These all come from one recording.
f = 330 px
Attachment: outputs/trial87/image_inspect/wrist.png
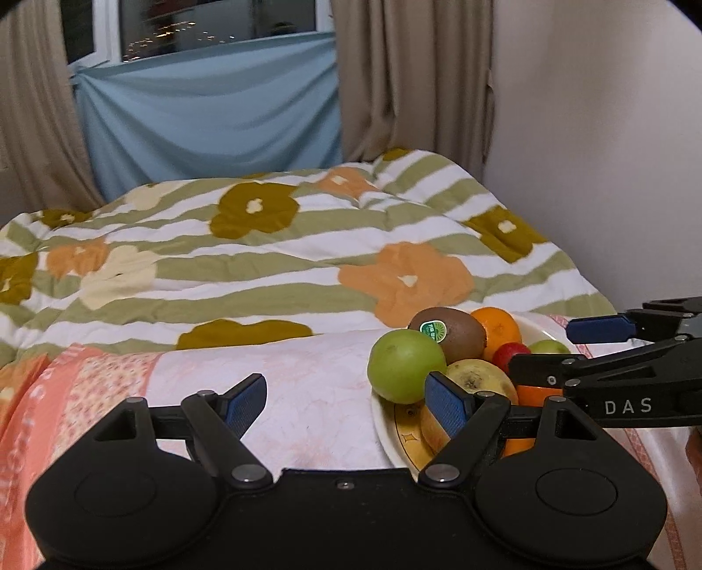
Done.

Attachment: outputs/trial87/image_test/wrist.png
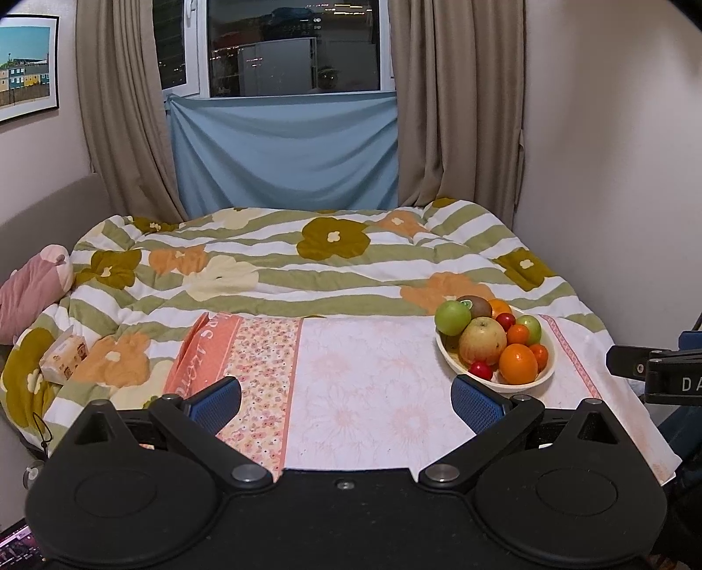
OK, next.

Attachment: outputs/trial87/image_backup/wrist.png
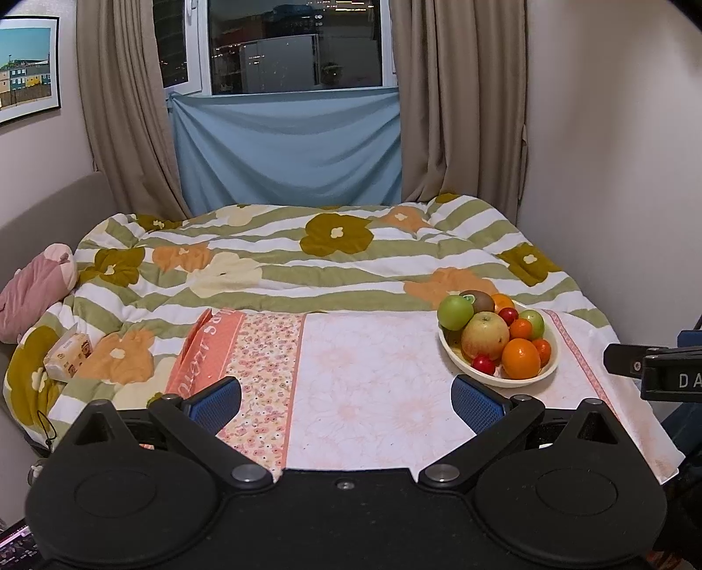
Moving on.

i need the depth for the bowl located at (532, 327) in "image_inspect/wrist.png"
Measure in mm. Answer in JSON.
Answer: {"answer_mm": 280}
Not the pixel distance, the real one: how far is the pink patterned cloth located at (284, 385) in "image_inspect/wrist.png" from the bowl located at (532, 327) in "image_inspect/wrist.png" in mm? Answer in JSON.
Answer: {"answer_mm": 239}
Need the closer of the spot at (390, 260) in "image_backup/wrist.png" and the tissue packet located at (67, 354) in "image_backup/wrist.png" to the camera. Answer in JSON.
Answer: {"answer": "tissue packet located at (67, 354) in \"image_backup/wrist.png\""}
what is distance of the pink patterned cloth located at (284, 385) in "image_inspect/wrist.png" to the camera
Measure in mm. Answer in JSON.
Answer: {"answer_mm": 278}
